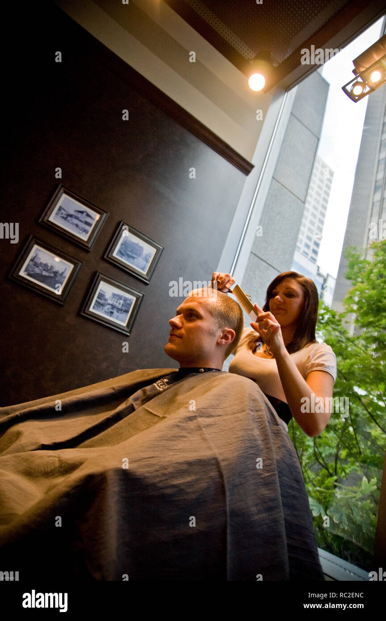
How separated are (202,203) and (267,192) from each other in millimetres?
826

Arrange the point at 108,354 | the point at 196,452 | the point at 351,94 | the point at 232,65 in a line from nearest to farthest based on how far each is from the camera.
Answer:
the point at 196,452
the point at 108,354
the point at 351,94
the point at 232,65

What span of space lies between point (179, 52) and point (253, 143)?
99 cm

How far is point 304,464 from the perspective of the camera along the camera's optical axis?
2.26 metres

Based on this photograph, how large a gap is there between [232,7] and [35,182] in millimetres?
2329

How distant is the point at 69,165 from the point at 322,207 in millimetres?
2110

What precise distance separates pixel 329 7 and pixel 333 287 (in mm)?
2339

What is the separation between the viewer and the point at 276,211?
3.38 meters

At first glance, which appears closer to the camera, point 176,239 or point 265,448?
point 265,448

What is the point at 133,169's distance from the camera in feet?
8.63

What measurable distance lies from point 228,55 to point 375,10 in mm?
1228

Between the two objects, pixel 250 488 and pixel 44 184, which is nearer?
pixel 250 488

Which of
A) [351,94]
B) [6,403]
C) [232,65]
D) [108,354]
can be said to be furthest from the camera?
[232,65]

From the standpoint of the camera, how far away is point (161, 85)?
287cm

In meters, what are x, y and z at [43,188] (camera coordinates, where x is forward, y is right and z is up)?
(2.24, -0.93, 0.76)

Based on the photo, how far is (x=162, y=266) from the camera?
2.66 metres

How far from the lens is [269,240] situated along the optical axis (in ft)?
10.8

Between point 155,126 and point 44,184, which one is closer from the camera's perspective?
point 44,184

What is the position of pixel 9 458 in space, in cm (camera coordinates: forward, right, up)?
(110, -56, -45)

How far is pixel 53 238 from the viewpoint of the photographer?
2.24 meters

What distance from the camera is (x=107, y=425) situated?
1377mm

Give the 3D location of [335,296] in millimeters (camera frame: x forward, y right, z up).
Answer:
(2545, 1010, 97)

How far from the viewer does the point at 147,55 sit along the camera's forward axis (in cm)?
285
